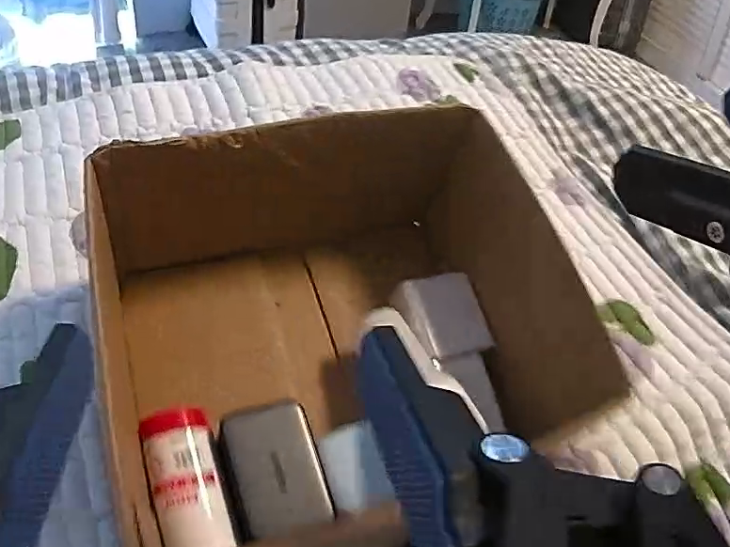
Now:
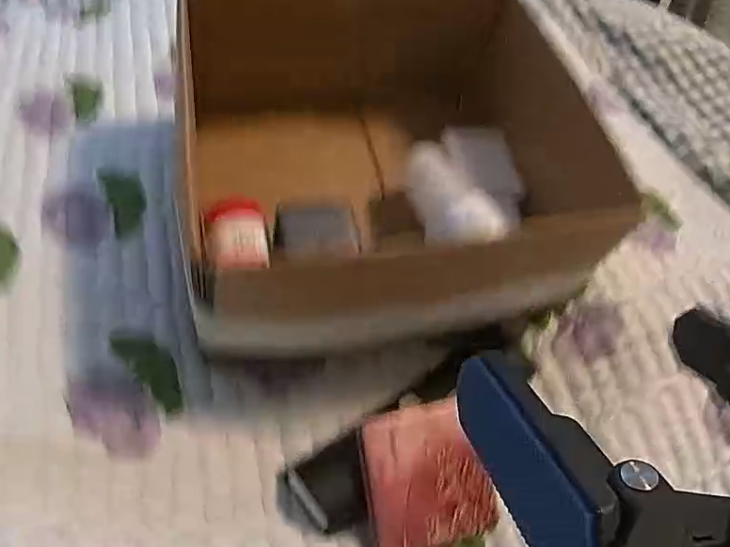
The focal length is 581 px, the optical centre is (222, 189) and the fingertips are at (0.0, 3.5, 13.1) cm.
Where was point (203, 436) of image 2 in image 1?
out of view
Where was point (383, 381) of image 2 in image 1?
out of view
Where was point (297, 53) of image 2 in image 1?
[230, 205]
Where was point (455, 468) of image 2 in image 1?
out of view
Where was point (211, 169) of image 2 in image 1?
[143, 359]
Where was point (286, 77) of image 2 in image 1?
[221, 233]
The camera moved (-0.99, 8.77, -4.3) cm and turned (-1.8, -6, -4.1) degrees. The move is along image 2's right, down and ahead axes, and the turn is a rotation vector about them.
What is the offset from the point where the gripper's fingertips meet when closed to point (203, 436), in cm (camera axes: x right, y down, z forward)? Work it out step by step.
Same point in image 1: out of view, so can't triangulate
Depth ~ 25.2 cm
Right of the camera ~ -0.9 cm
Down from the camera ~ 11.5 cm
Offset = (right, down, depth) - fingertips = (-0.9, 11.5, 25.2) - (0.0, 3.5, 13.1) = (-0.9, 8.0, 12.1) cm
Between the fingers? no
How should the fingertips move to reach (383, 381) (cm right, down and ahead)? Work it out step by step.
Same point in image 1: out of view, so can't triangulate
Depth ~ 28.1 cm
Right of the camera ~ 8.3 cm
Down from the camera ~ 9.9 cm
Offset = (right, down, depth) - fingertips = (8.3, 9.9, 28.1) - (0.0, 3.5, 13.1) = (8.3, 6.4, 15.0) cm
Between the fingers? no
